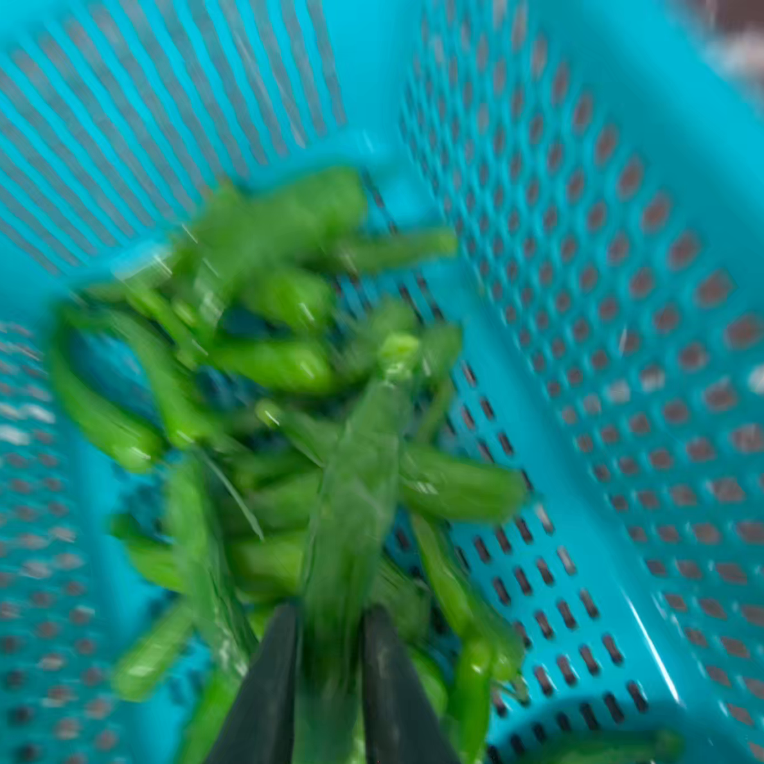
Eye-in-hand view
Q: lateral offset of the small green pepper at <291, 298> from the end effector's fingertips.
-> 1.6 centimetres left
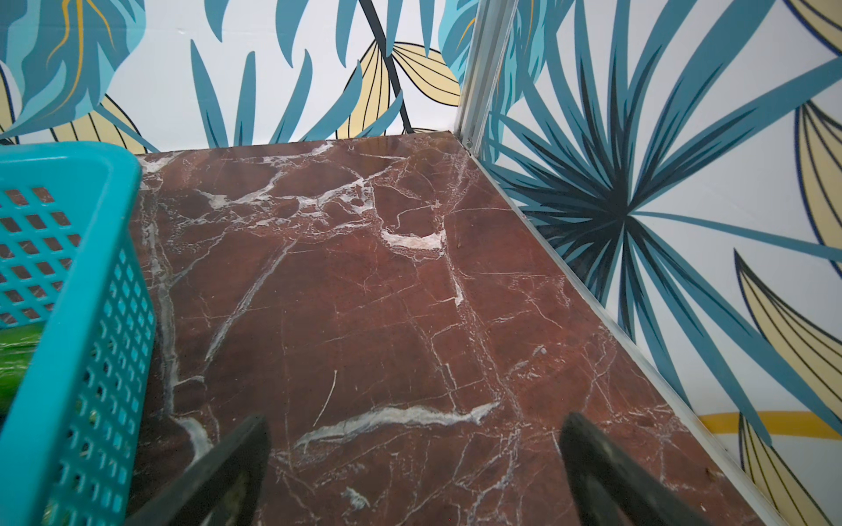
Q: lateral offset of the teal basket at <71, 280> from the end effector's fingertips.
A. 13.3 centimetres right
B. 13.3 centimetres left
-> B
